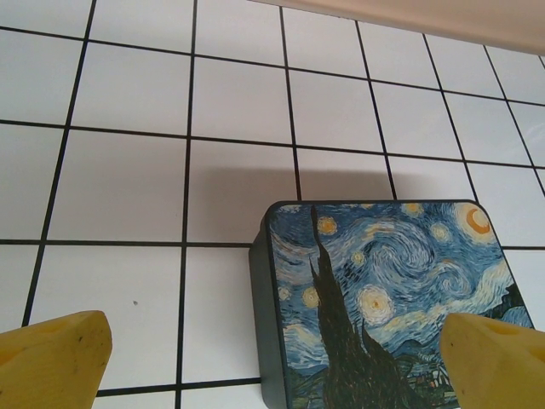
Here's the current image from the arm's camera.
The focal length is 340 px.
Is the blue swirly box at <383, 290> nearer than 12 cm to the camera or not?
Nope
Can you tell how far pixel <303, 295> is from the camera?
I'd estimate 19.0 cm.
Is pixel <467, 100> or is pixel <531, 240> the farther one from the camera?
Pixel <467, 100> is further.
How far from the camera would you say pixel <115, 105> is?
It's about 29.6 cm away.
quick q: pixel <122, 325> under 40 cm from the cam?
Yep
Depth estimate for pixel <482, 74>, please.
The depth is 44.4 cm.
